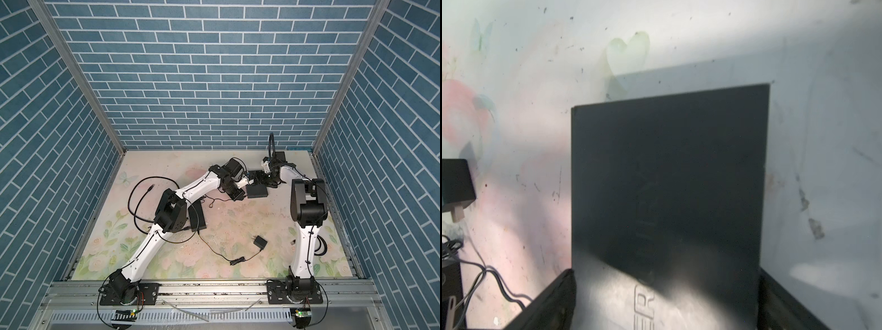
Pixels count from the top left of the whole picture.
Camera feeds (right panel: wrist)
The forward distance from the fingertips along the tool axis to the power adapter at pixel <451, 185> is 11.8 centimetres.
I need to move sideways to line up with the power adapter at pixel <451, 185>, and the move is 22.3 centimetres to the left.
